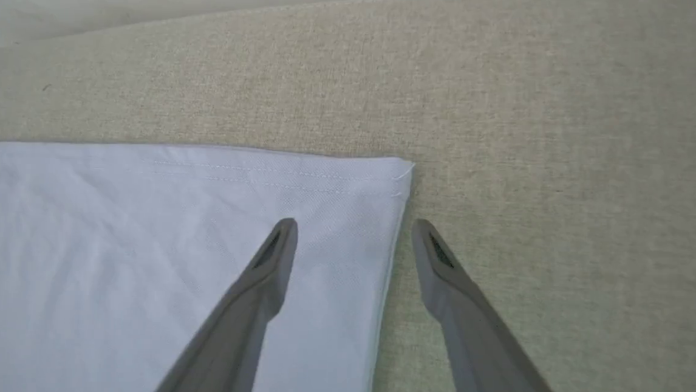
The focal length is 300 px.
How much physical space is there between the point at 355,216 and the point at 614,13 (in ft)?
0.557

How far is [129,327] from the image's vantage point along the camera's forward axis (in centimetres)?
17.6

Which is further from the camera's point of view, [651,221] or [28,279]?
[28,279]

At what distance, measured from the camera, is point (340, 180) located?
158mm

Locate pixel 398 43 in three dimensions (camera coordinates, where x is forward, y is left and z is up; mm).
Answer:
(171, -29, 88)

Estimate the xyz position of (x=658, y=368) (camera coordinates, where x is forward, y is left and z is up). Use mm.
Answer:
(114, -127, -71)

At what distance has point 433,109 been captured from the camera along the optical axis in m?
0.156

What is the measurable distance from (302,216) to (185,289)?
0.258ft

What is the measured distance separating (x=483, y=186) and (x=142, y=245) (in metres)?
0.196

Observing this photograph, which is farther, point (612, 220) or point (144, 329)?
point (144, 329)

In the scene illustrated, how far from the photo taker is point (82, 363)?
0.181 metres

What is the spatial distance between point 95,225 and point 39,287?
0.062 metres

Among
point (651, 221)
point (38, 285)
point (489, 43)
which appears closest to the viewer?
point (651, 221)

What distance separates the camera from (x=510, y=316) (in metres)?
0.130

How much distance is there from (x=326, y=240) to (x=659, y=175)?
15.5 cm

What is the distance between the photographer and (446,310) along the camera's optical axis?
77 millimetres

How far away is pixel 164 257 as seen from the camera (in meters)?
0.177

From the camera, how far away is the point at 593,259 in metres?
0.126

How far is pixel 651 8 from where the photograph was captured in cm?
13.9

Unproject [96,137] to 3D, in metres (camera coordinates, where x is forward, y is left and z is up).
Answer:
(0.215, 0.181, 0.042)

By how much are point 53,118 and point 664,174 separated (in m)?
0.395

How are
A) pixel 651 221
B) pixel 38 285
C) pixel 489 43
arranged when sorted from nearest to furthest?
pixel 651 221, pixel 489 43, pixel 38 285

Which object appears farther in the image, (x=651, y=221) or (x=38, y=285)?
(x=38, y=285)
